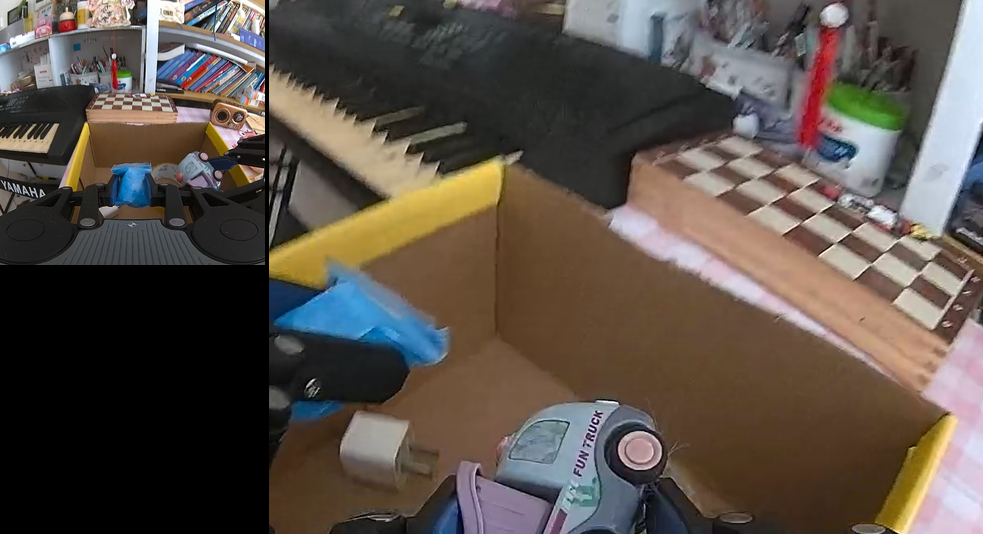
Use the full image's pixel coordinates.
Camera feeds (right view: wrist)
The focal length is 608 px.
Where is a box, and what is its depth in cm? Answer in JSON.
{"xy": [660, 328], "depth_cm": 26.5}
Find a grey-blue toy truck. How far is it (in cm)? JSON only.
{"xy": [576, 506], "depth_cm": 12.2}
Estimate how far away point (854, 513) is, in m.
0.225
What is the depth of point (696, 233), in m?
0.452
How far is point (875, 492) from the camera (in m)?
0.213
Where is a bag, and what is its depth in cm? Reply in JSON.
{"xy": [369, 315], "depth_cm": 16.6}
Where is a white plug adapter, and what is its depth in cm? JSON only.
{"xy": [376, 444], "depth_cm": 26.9}
